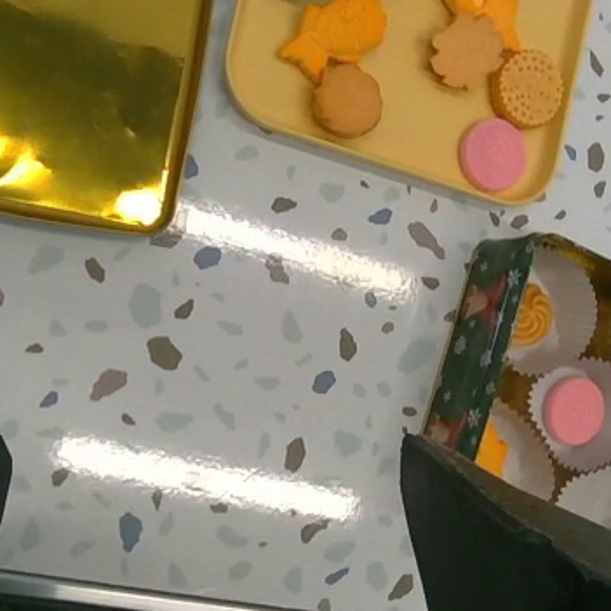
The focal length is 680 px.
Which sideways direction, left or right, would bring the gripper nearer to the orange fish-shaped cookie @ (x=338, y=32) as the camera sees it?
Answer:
Right.
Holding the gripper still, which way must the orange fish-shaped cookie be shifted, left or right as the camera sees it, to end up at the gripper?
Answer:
Left.
